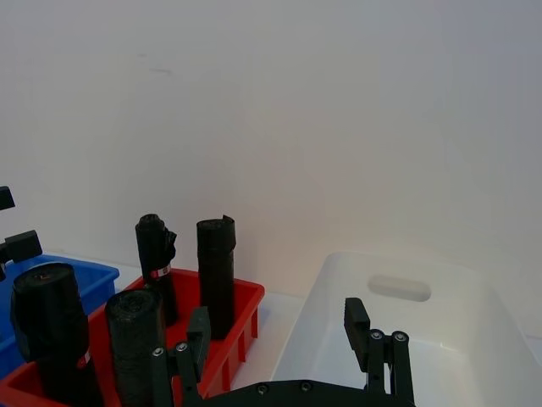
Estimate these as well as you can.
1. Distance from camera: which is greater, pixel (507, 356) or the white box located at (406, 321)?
The more distant is the white box located at (406, 321).
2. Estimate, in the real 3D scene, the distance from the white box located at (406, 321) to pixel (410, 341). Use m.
0.026 m or so.
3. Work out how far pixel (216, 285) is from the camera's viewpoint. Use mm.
Somewhere near 418 mm.
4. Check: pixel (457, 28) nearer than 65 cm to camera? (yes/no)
Yes.
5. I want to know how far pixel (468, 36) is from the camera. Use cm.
The depth is 37.5 cm.
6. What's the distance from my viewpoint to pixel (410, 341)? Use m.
It's 0.443 m away.
